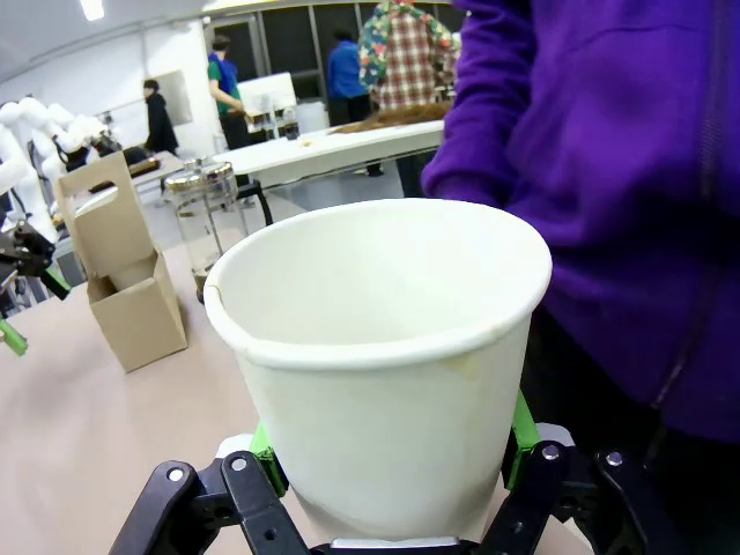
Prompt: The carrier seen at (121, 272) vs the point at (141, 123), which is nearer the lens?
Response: The carrier seen at (121, 272) is the nearer one.

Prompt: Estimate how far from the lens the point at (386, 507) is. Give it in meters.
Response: Around 0.091 m.

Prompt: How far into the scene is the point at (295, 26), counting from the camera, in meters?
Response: Around 5.326 m.

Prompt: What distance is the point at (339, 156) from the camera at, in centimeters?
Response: Roughly 150.8 cm from the viewpoint.

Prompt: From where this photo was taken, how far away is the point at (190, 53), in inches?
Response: Estimated at 198.4 in.

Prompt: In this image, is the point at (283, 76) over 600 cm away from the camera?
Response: no

